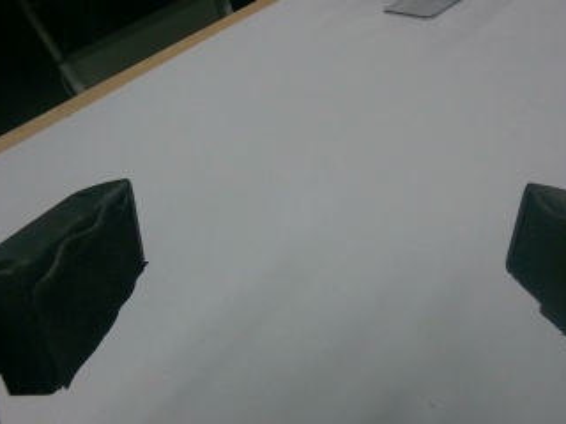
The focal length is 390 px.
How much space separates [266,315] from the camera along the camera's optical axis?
6.87 inches

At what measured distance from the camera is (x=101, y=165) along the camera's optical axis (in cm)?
30.5

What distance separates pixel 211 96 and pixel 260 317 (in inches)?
9.18

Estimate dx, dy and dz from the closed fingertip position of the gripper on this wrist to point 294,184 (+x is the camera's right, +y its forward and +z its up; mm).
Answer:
(-2, 126, 12)

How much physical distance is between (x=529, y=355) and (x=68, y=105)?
50.3cm

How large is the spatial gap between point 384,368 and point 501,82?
0.217 meters

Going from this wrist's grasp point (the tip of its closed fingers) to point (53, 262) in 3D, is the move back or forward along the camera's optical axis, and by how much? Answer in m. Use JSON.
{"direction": "back", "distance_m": 0.043}

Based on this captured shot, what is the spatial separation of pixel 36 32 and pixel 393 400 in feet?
5.637

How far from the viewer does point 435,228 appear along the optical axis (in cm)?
18.5

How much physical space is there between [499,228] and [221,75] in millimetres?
289

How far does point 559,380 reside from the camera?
0.127 metres

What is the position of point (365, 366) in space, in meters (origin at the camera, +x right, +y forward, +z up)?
(0.032, 0.147, -0.060)

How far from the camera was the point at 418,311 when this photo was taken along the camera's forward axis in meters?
0.158

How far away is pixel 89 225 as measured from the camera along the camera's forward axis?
7.3cm

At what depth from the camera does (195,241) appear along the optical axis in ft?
0.720

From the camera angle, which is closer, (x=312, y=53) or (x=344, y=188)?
(x=344, y=188)

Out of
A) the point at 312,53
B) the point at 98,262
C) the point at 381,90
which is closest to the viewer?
the point at 98,262

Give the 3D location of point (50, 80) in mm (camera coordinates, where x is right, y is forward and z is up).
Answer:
(-924, 1553, 525)

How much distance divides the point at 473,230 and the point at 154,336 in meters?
0.158

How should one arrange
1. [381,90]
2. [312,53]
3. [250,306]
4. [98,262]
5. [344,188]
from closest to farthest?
[98,262] < [250,306] < [344,188] < [381,90] < [312,53]

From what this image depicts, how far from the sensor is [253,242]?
0.208 m

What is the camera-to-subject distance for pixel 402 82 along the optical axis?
28.7 centimetres

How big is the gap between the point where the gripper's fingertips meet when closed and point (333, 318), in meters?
0.078

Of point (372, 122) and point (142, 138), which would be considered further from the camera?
point (142, 138)

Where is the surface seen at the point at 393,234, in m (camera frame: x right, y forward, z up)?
(0.055, 0.189, -0.011)

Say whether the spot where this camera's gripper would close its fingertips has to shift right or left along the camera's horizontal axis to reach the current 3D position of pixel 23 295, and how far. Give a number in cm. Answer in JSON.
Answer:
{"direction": "left", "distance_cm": 4.8}

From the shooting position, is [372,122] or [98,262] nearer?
[98,262]
